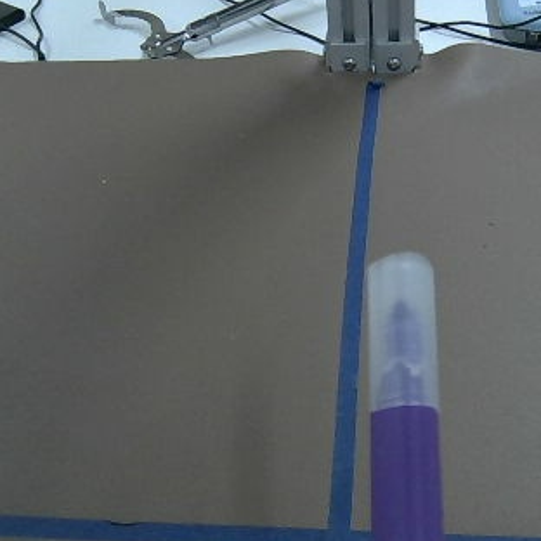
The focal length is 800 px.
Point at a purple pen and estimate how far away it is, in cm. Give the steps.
Location: (406, 486)
Opposite edges: (371, 492), (441, 489)
Span in pixels = √((441 − 371)² + (492 − 489)²) = 70 px
Actual span ≈ 1.5 cm
Depth = focal length × actual span / span in pixels = 800 × 1.5 / 70 = 17.1 cm
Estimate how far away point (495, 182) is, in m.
0.500
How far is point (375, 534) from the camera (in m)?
0.166
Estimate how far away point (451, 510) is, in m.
0.348
